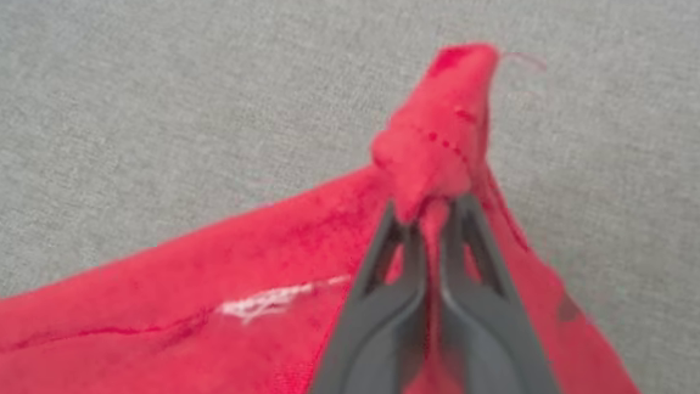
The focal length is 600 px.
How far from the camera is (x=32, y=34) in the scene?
31.2cm

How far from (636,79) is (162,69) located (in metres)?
0.214

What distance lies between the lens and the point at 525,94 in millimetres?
245

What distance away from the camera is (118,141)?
0.907ft

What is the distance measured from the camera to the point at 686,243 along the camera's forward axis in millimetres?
209

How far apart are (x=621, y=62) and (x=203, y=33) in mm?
193

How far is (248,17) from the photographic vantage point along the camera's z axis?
28.9 centimetres

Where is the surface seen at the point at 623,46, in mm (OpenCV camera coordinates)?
(120, -66, 246)

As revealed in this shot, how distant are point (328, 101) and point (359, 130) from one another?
2.1 centimetres

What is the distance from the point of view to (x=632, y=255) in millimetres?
212

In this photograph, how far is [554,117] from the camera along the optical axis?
23.8 centimetres

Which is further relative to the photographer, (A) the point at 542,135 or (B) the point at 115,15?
(B) the point at 115,15

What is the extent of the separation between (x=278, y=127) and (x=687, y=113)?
0.567 ft

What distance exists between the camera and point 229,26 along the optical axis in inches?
11.39

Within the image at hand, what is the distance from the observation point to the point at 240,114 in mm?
269

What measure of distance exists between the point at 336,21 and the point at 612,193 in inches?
5.82

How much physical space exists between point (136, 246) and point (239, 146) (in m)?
0.058

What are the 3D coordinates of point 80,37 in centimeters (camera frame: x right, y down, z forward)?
(-13.1, -7.9, 30.5)

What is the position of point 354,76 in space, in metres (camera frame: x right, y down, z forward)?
(0.002, -0.054, 0.265)
